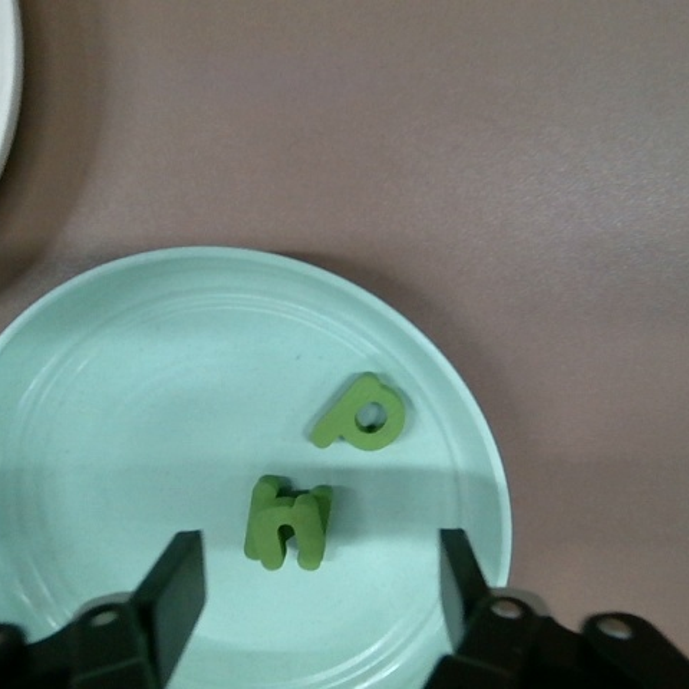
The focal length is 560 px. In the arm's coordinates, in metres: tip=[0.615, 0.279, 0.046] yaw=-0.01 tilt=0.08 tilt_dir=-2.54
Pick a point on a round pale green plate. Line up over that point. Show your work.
Round pale green plate: pixel (119, 422)
Spot straight below the gripper: (335, 484)
Error right in the image ≈ -0.081 m
Error up in the image ≈ 0.024 m
Image right, in the arm's axes = (cos(yaw), sin(yaw)) = (cos(-0.01), sin(-0.01)) = (1.000, -0.010)
Image up, in the arm's axes = (-sin(yaw), cos(yaw)) = (0.010, 1.000)
Move = error right · image right + error up · image up = -0.081 · (1.000, -0.010) + 0.024 · (0.010, 1.000) = (-0.081, 0.025) m
New position = tip + move = (0.615, 0.279) + (-0.081, 0.025) = (0.534, 0.304) m
Length of the move = √((-0.081)² + 0.025²) = 0.085 m
Already lined up (within 0.02 m)? 0.085 ≥ 0.02, so no
